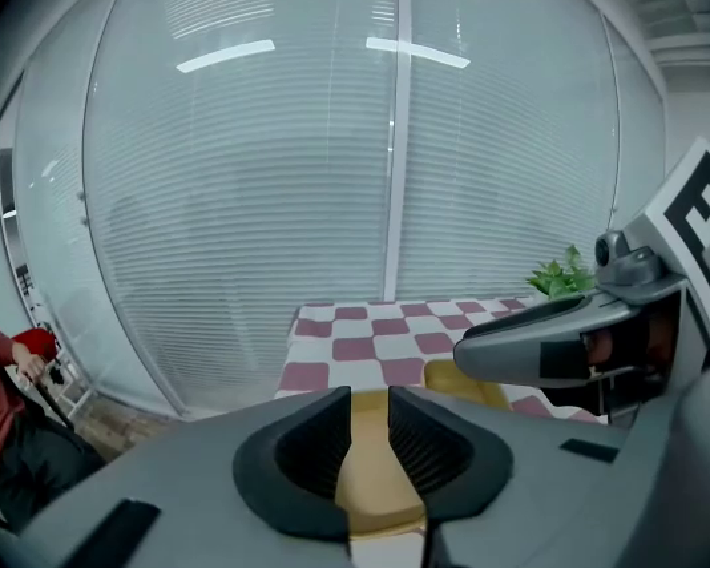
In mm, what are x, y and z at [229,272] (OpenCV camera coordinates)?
(-358, -35, 528)

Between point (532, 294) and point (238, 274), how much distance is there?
39.49 inches

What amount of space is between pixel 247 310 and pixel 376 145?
58.0cm

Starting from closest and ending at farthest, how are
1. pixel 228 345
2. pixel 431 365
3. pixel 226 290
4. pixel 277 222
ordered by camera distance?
pixel 431 365, pixel 277 222, pixel 226 290, pixel 228 345

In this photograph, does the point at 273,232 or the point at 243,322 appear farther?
the point at 243,322

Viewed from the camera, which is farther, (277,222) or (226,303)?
(226,303)

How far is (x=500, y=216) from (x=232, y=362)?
1039 mm

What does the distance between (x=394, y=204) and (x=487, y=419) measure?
1.558 ft

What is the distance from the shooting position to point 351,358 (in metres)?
0.359

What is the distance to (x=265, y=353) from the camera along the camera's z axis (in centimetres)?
65.0

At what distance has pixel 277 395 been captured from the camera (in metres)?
0.278

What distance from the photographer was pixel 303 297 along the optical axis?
57.4cm

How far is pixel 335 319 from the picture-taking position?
0.478 m

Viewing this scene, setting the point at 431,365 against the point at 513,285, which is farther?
the point at 513,285

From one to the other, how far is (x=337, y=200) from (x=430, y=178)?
247mm

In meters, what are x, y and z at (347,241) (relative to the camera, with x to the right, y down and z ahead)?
(-0.020, -0.111, 0.518)

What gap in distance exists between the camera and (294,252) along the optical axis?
521 mm

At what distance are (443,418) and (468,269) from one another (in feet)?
2.004

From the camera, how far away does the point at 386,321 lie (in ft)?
1.545

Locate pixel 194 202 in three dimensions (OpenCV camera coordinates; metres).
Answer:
(-0.428, -0.215, 0.443)

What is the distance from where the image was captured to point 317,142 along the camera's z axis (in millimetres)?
418

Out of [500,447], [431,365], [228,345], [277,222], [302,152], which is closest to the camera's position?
[500,447]

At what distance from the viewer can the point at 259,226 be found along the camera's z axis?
0.487 m
